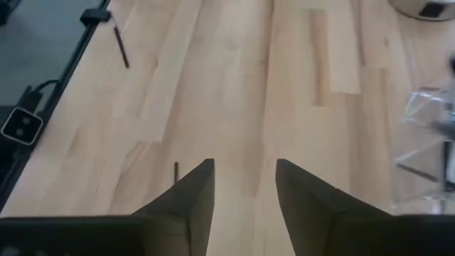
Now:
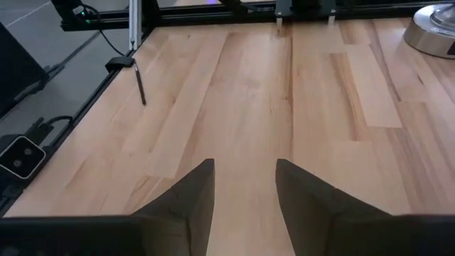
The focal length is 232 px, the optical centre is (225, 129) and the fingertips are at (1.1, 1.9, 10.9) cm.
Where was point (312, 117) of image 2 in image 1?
[284, 83]
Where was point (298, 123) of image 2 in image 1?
[271, 89]
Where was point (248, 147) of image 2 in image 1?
[225, 113]
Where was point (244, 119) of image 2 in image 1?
[222, 85]
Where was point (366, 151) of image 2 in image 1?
[326, 117]
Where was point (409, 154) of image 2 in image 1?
[361, 121]
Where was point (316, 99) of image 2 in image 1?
[289, 63]
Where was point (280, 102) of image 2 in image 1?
[256, 67]
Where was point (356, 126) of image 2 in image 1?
[321, 92]
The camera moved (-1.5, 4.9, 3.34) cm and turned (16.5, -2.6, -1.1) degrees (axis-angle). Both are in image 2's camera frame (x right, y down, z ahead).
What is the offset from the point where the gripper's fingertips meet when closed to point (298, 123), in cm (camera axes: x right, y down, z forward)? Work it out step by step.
Same point in image 1: (271, 89)
Lens distortion: small
With the camera's turn undone = (271, 89) rotated by (-16.5, 2.6, 1.1) degrees = (282, 157)
Parallax in y = 157 - 123 = 34 px
Pixels from centre = 157 - 129 = 28 px
Depth = (focal length × move down - pixels from centre × move ahead) / parallax = (232 × 4.9 - 28 × 3.34) / 34 = (1136.8 - 93.52) / 34 = 1043.28 / 34 = 30.7 cm
Right of the camera = (x - centre x) × depth / focal length = (298 - 225) × 30.7 / 232 = 9.7 cm
Down from the camera = (y - centre y) × depth / focal length = (123 - 129) × 30.7 / 232 = -0.8 cm
From the fingertips = (right, down, depth) - fingertips = (9.7, -0.8, 30.7) - (1.1, 1.9, 10.9) = (8.6, -2.7, 19.8) cm
If I closed now, would that point be between the fingertips? no
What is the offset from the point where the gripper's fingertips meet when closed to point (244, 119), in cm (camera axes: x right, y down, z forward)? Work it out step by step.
Same point in image 1: (222, 85)
Lens distortion: small
With the camera's turn undone = (222, 85) rotated by (-16.5, 2.6, 1.1) degrees = (233, 152)
Parallax in y = 152 - 119 = 33 px
Pixels from centre = 152 - 129 = 23 px
Depth = (focal length × move down - pixels from centre × move ahead) / parallax = (232 × 4.9 - 23 × 3.34) / 33 = (1136.8 - 76.82) / 33 = 1059.98 / 33 = 32.1 cm
Right of the camera = (x - centre x) × depth / focal length = (244 - 225) × 32.1 / 232 = 2.6 cm
Down from the camera = (y - centre y) × depth / focal length = (119 - 129) × 32.1 / 232 = -1.4 cm
From the fingertips = (right, down, depth) - fingertips = (2.6, -1.4, 32.1) - (1.1, 1.9, 10.9) = (1.5, -3.3, 21.2) cm
If I closed now, would that point be between the fingertips? no
